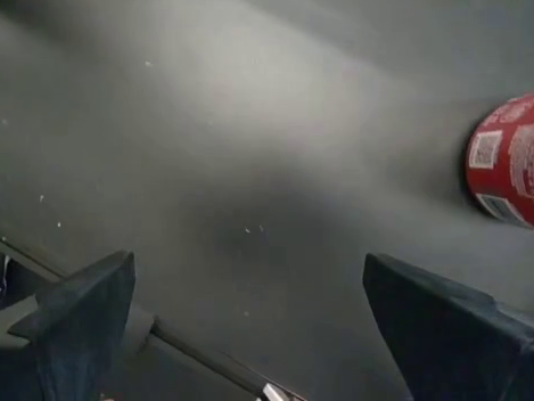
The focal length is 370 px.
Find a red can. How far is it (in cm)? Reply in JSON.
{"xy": [524, 142], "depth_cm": 14.3}
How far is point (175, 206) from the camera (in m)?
0.215
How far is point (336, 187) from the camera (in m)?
0.201
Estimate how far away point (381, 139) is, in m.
0.195
